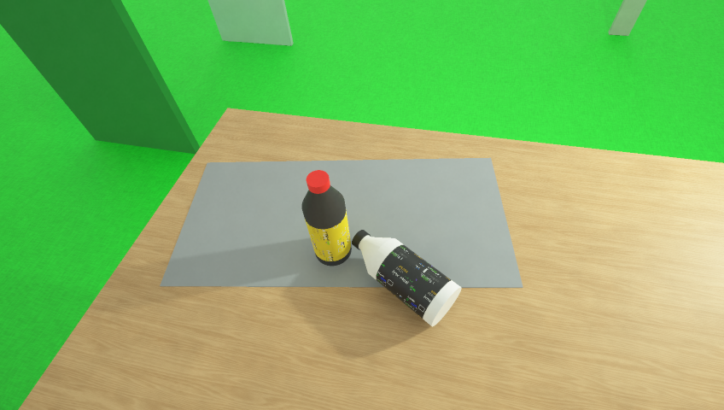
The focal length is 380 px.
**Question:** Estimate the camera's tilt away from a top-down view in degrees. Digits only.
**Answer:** 38

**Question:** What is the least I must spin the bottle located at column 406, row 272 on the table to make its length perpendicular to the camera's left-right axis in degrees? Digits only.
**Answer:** 42

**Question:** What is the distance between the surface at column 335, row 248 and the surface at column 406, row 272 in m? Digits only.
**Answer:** 0.12

